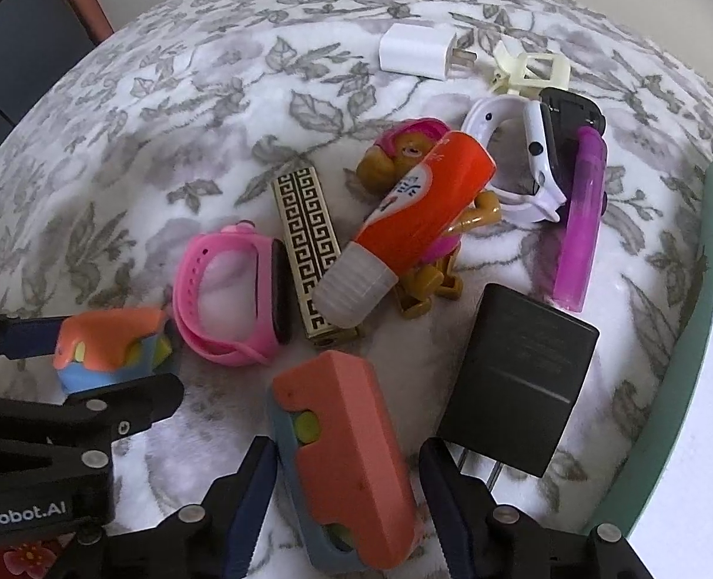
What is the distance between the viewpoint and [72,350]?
5.02 inches

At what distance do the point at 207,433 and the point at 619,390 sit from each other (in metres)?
0.169

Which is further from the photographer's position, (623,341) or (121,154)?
(121,154)

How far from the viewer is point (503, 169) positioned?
164 millimetres

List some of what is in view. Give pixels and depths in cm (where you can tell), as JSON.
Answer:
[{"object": "teal-rimmed tray", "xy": [695, 315]}, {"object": "purple stick", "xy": [580, 218], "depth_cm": 12.3}, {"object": "white watch", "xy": [526, 166]}, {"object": "pink wristband", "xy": [233, 301], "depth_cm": 14.9}, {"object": "gold-and-black patterned bar", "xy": [314, 253], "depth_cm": 13.7}, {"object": "black charger", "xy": [521, 388], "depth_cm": 9.5}]

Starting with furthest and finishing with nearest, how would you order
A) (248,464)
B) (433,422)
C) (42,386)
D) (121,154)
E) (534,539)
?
1. (121,154)
2. (42,386)
3. (433,422)
4. (248,464)
5. (534,539)

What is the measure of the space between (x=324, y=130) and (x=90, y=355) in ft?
0.535

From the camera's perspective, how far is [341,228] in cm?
15.8

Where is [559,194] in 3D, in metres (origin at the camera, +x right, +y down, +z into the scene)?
(0.080, -0.040, 0.125)

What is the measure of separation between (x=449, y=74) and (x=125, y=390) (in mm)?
247

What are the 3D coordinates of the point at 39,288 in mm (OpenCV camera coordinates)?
(-214, -12, 177)

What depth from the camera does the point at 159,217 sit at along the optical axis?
17.9cm

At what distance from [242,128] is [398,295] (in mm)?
148

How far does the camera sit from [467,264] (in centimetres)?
14.4

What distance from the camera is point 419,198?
10.4 cm

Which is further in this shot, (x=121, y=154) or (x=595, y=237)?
(x=121, y=154)

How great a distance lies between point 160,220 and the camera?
0.177m

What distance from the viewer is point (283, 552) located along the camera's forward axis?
10.4cm
